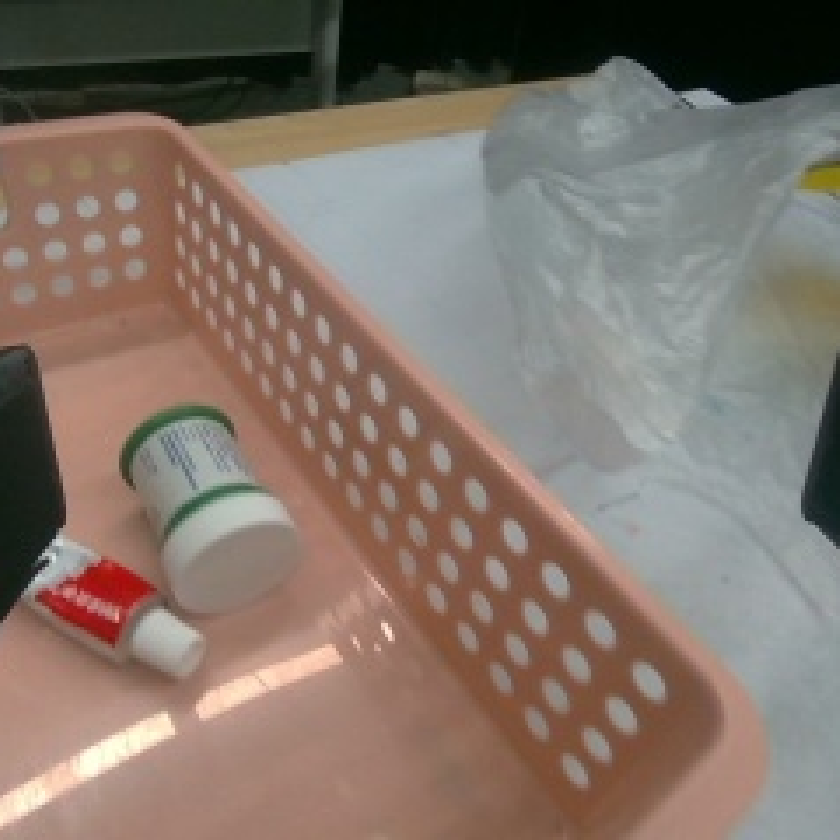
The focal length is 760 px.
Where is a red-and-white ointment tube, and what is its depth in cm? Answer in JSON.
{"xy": [89, 593], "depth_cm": 21.4}
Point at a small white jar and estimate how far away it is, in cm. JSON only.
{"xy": [222, 523], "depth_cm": 21.1}
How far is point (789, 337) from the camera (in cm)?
38.6
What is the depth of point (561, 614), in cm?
18.2
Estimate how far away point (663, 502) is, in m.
0.298
